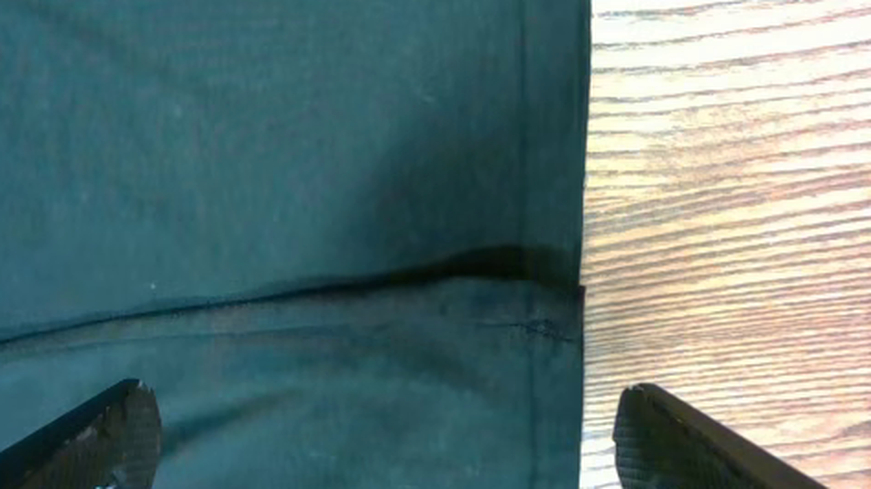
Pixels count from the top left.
How far is the black cloth at [197, 90] from the tool's pointing line, up or down, in the wrist camera image in cm?
=> up: 1.6
Which side of the fingers is the black cloth at [197, 90] on, and how far over in cm?
=> left: 7.0
Robot, how far forward along the gripper's pointing direction is the black cloth at [197, 90] from your fingertips in cm?
=> 14.2
